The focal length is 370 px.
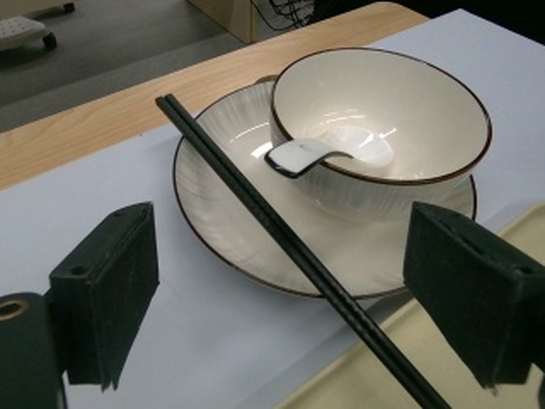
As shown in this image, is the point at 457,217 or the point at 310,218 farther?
the point at 310,218

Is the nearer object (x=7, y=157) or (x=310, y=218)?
(x=310, y=218)

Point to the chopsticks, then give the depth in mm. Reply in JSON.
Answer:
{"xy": [266, 212], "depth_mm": 194}

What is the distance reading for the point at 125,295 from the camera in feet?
0.25

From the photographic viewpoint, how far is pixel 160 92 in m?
0.35

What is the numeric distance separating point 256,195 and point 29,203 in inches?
6.22

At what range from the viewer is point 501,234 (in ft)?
0.74

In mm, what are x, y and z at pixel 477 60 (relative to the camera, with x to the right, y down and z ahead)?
(198, -140, 373)

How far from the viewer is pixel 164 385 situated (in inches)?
6.82

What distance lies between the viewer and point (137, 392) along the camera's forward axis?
171 millimetres

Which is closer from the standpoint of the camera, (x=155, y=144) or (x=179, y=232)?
(x=179, y=232)

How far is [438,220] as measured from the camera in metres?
0.09

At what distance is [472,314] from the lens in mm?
80

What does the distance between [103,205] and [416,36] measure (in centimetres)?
35.4

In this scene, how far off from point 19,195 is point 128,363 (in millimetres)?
147

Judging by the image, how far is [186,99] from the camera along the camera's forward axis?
34.9 centimetres

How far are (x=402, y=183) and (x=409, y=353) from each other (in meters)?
0.09

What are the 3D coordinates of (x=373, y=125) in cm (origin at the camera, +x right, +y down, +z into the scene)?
(6.6, -5.2, 25.0)
